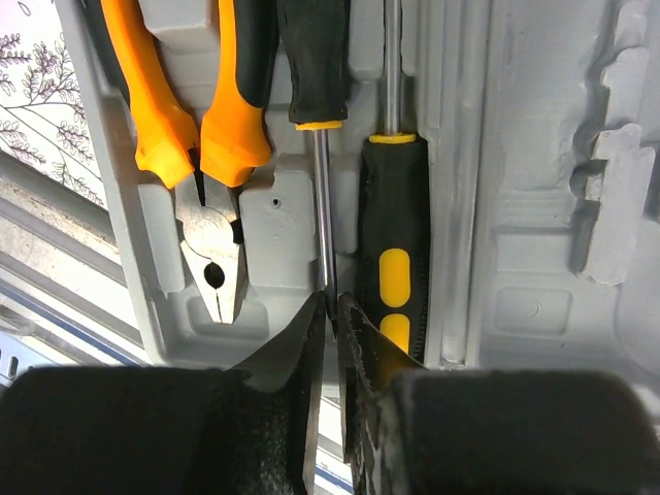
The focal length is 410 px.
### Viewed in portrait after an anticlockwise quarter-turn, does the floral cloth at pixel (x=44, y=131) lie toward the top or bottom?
bottom

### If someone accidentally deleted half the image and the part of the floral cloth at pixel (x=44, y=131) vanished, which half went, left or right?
left

